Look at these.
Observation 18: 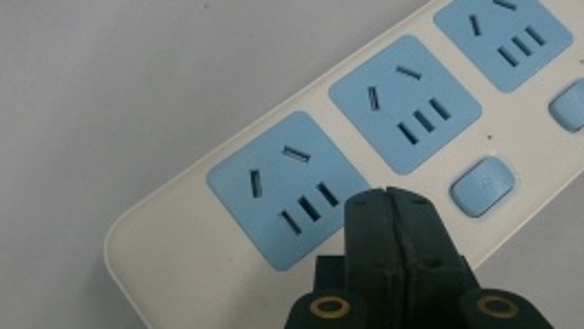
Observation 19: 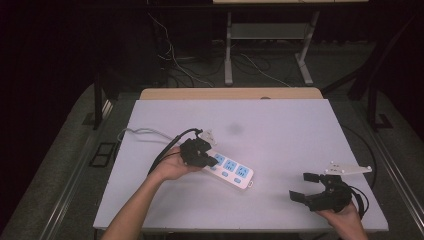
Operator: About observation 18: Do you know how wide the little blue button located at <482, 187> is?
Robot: 1.2cm.
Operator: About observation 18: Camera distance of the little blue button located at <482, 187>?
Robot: 13.4cm.
